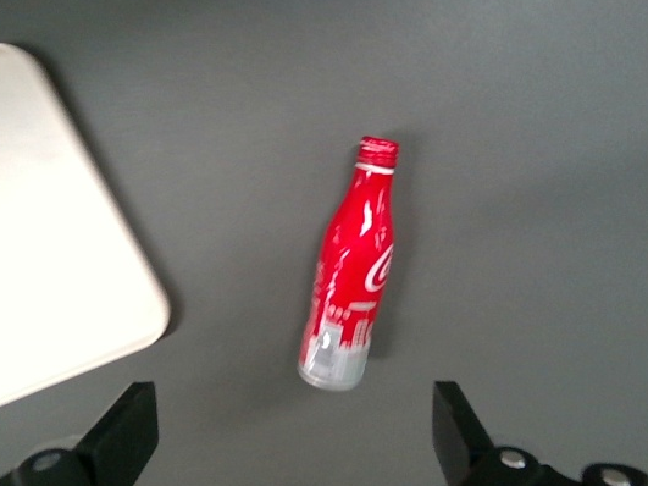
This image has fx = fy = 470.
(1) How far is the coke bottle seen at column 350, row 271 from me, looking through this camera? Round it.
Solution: 33 centimetres.
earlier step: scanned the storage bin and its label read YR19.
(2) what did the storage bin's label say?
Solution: it said YR19
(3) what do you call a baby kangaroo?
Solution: a baby kangaroo is called a joey.
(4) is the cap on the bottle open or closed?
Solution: closed
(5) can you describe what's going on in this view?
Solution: a red and silver coca-cola bottle is lying on a plain grey surface. part of a pale, flat object with rounded corners shows on the left, and two black gripper fingers poke in at the bottom.
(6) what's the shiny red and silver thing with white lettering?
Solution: a coca-cola bottle
